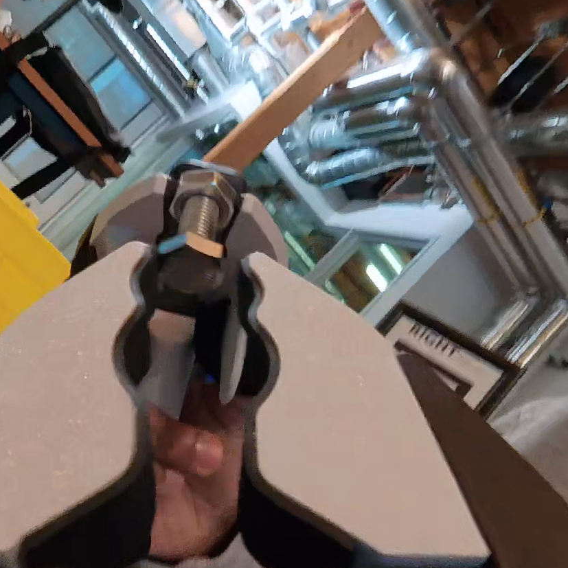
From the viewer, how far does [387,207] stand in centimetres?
436.3

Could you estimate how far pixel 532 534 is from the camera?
0.228ft

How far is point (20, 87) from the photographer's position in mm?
1520

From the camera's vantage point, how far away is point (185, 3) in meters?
4.58

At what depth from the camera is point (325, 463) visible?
75 millimetres

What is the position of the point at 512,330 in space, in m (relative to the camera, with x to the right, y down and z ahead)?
(1.266, 0.274, 3.392)

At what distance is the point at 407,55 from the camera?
9.198 ft

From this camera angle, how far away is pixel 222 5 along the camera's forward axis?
4539 millimetres

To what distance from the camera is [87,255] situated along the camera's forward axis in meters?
0.21

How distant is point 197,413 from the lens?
0.23m
